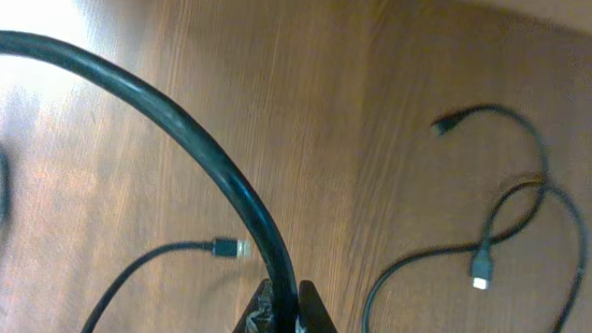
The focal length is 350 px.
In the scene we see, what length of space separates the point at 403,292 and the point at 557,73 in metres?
0.337

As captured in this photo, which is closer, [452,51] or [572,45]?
[452,51]

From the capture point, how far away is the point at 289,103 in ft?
1.145

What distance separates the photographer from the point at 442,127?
0.386 metres

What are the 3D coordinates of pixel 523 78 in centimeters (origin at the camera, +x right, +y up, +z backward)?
(27.6, 10.6, -42.3)

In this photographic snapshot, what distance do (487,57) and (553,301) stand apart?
29.7 cm

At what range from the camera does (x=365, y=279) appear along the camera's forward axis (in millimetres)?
350

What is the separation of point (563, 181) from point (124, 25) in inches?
20.31

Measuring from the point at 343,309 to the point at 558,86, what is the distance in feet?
1.254

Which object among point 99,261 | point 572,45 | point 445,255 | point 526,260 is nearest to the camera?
point 99,261

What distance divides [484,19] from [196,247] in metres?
0.414

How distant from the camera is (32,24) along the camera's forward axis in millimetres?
302

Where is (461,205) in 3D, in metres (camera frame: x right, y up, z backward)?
(0.183, -0.044, -0.385)

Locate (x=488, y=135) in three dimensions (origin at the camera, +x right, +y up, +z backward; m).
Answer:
(0.222, 0.035, -0.402)

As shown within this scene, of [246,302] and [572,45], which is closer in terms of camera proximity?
[246,302]

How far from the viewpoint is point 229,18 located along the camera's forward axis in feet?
1.125

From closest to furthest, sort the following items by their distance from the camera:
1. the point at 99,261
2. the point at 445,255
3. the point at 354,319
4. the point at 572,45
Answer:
the point at 99,261 < the point at 354,319 < the point at 445,255 < the point at 572,45

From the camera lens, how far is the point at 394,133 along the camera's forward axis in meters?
0.374

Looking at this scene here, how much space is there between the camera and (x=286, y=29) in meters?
0.356

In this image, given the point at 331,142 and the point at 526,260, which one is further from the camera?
the point at 526,260

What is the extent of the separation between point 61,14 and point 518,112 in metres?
0.490

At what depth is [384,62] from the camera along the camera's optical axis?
379 mm

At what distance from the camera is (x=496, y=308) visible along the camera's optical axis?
383mm
